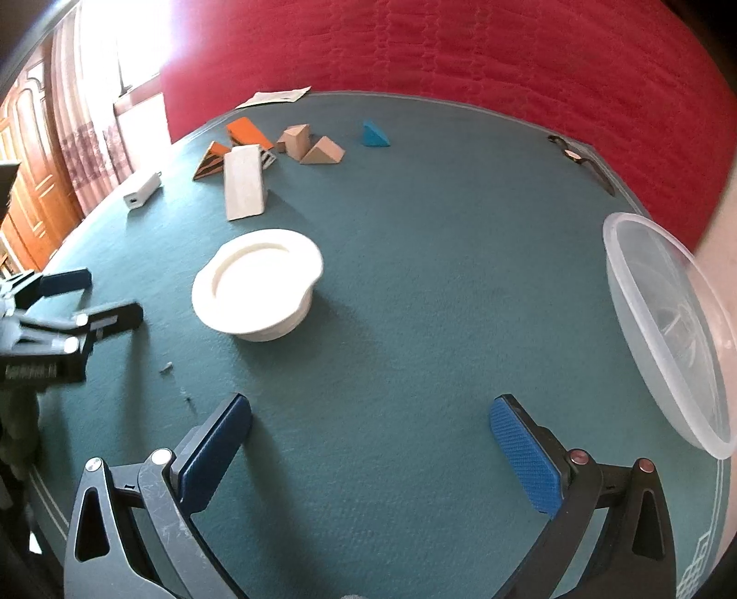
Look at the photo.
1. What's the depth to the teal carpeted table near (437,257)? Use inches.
6.4
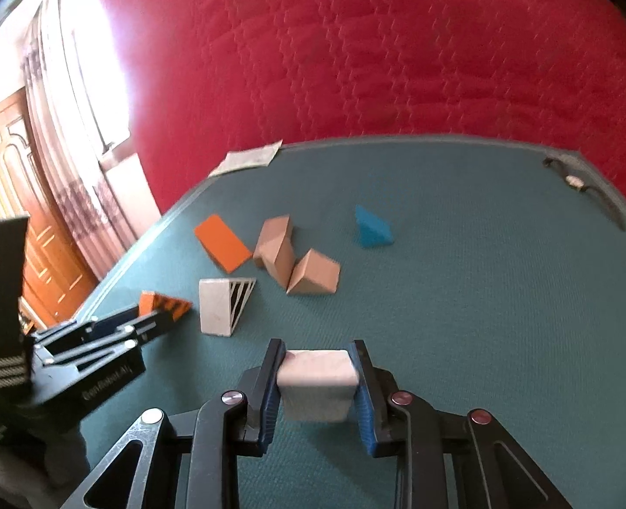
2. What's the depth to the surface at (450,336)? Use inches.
5.6
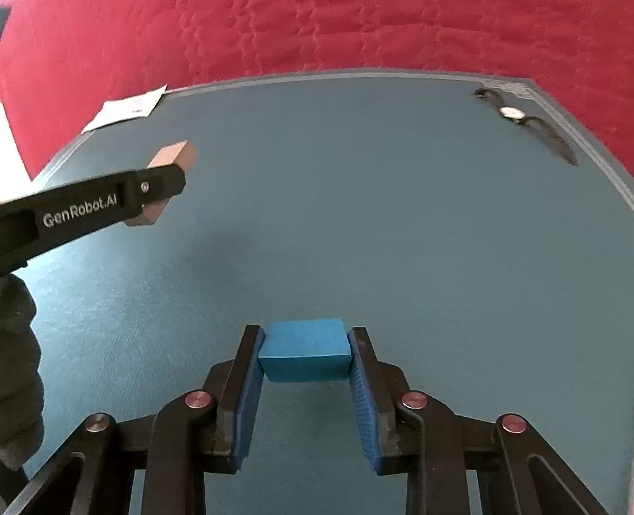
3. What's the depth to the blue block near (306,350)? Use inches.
4.1
